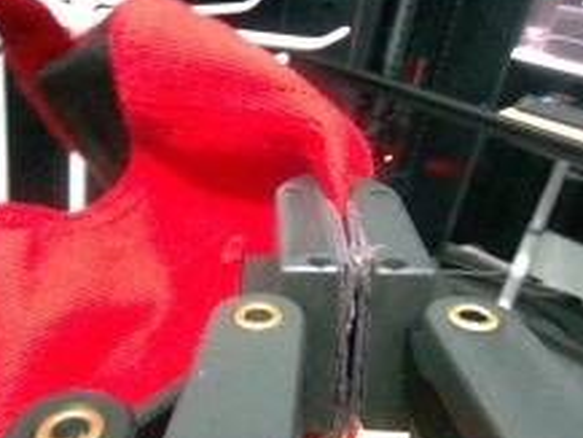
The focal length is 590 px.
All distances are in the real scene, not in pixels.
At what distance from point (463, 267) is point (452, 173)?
561mm

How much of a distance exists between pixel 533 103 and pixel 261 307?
1540 millimetres

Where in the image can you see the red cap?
[106, 280]

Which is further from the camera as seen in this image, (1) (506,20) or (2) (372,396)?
(1) (506,20)

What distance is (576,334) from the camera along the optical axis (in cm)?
198.3

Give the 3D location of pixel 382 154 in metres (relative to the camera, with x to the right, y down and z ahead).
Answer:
(0.341, -0.244, 2.200)

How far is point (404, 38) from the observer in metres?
2.103

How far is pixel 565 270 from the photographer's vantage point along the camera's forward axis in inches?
67.48

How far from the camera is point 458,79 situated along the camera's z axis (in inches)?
75.04

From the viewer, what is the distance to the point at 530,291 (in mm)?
2180

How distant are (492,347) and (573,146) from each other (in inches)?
44.39

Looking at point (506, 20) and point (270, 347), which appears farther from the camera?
point (506, 20)

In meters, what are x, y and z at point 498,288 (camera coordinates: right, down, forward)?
(0.741, 0.249, 2.128)

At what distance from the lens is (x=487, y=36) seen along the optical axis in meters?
1.676

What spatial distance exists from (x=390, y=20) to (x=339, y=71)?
868 millimetres

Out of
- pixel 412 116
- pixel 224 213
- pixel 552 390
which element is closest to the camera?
pixel 552 390

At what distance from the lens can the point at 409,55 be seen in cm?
213.5

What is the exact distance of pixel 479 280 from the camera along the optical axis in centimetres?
215.9
